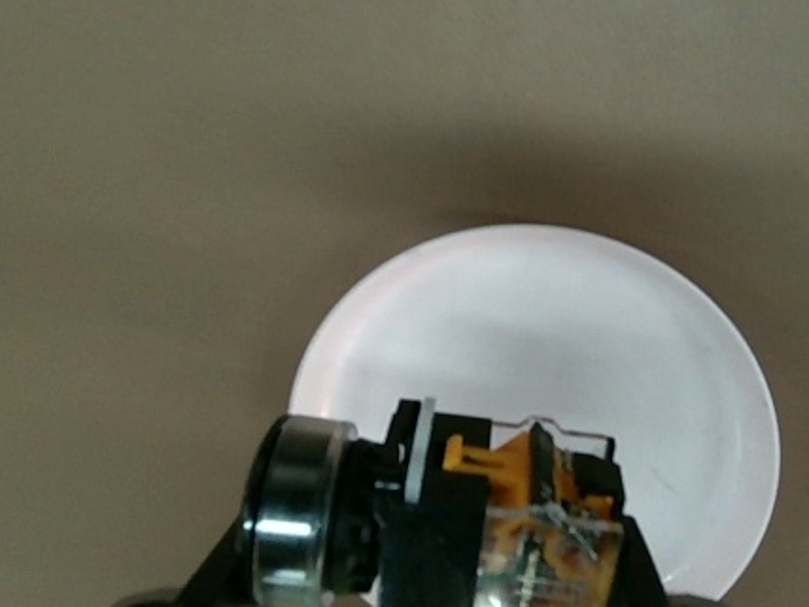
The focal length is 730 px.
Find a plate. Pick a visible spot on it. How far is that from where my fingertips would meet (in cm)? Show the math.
Where the fingertips would meet: pixel (442, 547), depth ≈ 16.4 cm
Plate: pixel (600, 337), depth ≈ 27.7 cm
Ahead = object depth − fingertip depth = 27.7 − 16.4 = 11.3 cm
Right of the fingertips ≈ 5.2 cm
Down from the fingertips ≈ -3.8 cm
Straight-line distance = √(ahead² + right² + down²) = √(11.3² + 5.2² + (-3.8)²) = 13.0 cm
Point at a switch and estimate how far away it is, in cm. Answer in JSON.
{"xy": [486, 534], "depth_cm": 12.2}
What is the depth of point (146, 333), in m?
0.30
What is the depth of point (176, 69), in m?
0.27
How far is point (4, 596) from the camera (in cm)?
34.7
